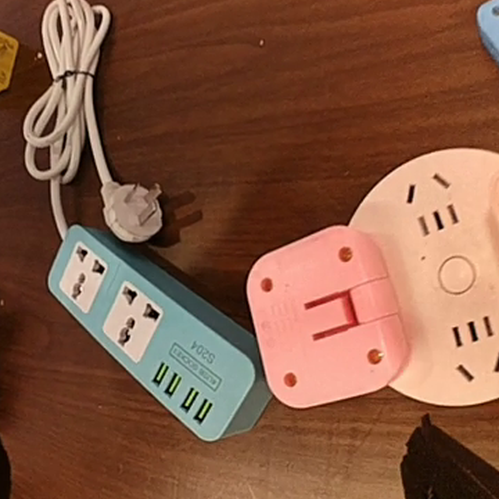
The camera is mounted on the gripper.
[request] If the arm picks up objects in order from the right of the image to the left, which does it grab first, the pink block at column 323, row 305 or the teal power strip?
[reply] The pink block.
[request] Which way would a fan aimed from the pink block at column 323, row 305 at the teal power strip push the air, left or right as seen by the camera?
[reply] Left.
